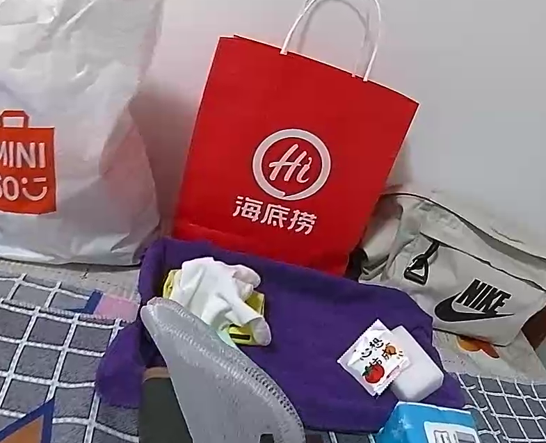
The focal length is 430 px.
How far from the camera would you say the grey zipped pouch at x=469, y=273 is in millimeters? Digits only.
538

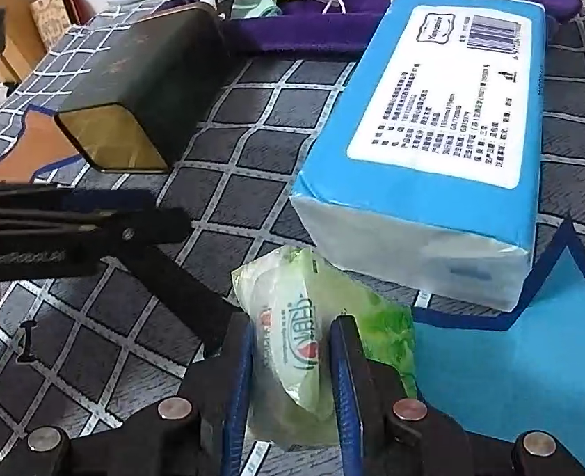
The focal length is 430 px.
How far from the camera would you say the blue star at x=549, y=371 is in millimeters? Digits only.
139

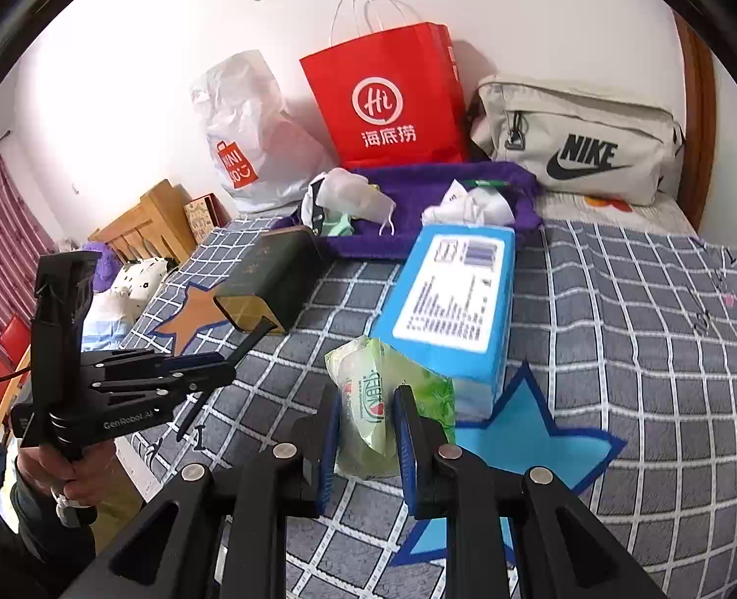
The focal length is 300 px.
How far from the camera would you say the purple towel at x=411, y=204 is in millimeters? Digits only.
426

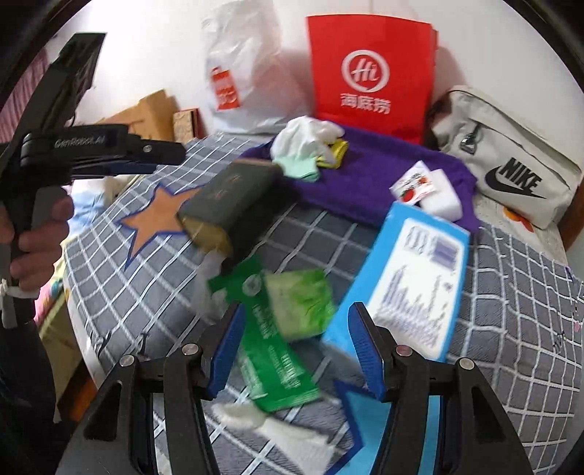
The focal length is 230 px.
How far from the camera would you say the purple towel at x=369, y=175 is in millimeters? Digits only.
326

